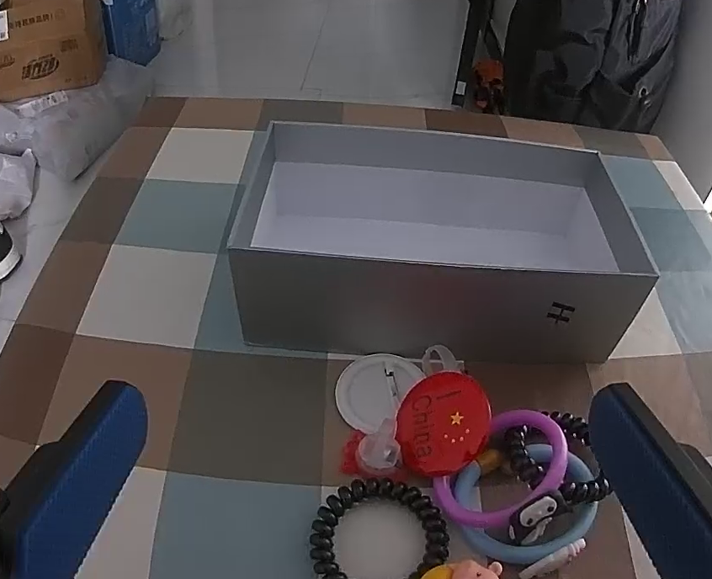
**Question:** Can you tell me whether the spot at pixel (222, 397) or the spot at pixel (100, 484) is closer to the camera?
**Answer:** The spot at pixel (100, 484)

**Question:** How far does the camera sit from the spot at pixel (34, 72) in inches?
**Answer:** 35.2 inches

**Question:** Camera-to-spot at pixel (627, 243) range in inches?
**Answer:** 8.8 inches

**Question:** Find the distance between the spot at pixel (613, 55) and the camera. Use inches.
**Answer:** 18.7 inches

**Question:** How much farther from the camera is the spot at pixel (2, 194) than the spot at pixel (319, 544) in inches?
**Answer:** 26.0 inches

